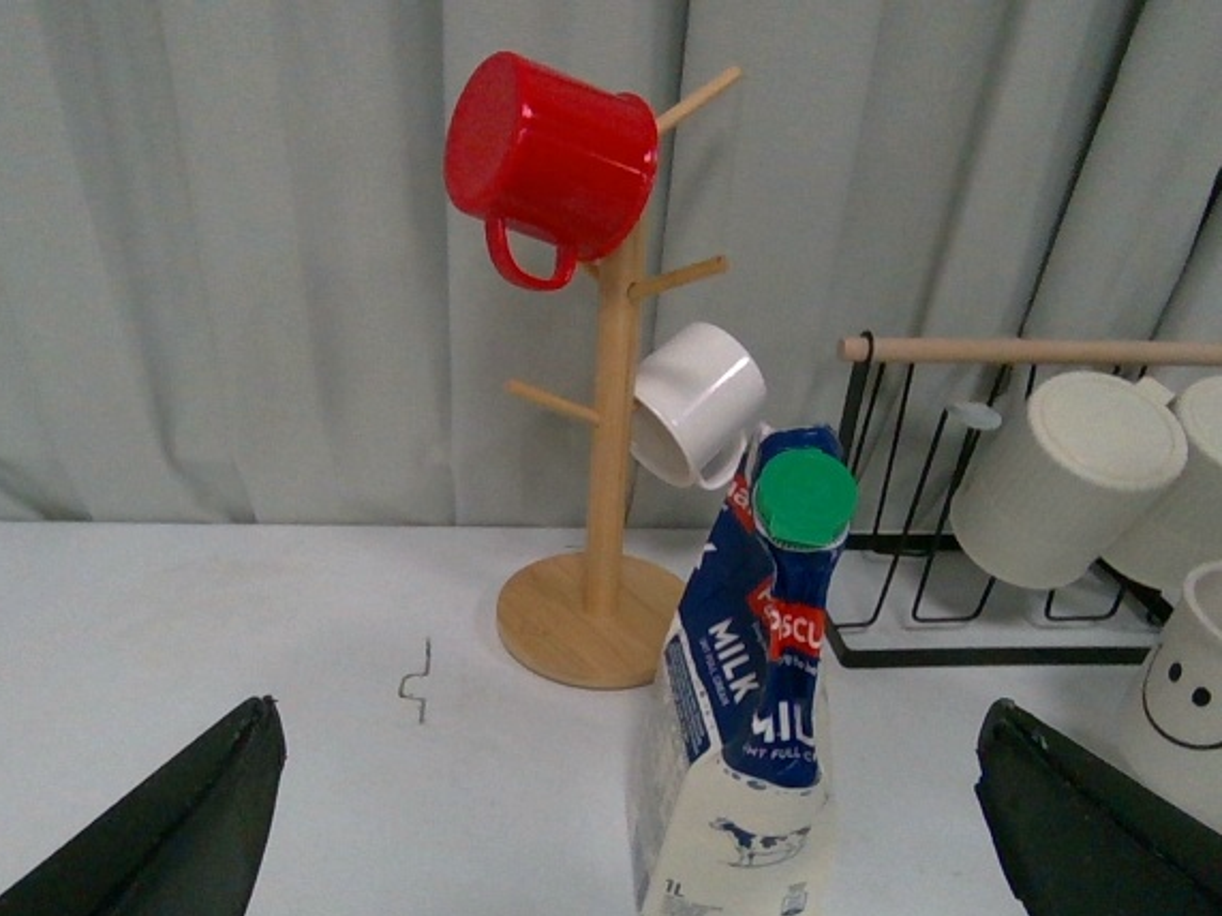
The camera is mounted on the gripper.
Compared with the cup, is the round green screw cap located at (805,486) the object that calls for a wider grip from the robot hand?
(A) yes
(B) no
Answer: (B) no
Which way, right or left, should you tell someone standing in front of the camera and facing it to turn so the round green screw cap located at (805,486) is straight ahead?
(A) left
(B) right
Answer: (A) left
After applying np.flipud to the image, which would appear higher, the round green screw cap located at (805,486) or the cup?
(A) the cup
(B) the round green screw cap
Answer: (B) the round green screw cap
Leave the rightmost of the two items and take the other. Which one gets taken, the cup or the round green screw cap located at (805,486)?
(A) the cup
(B) the round green screw cap
Answer: (A) the cup
Reading the image line by line, starting at the top like a page of text, which of the round green screw cap located at (805,486) or the cup comes later?
(A) the round green screw cap
(B) the cup
Answer: (A) the round green screw cap
Holding which one near the lens would let the robot see less of the scene, the cup or the round green screw cap located at (805,486)?
(A) the cup
(B) the round green screw cap
Answer: (A) the cup
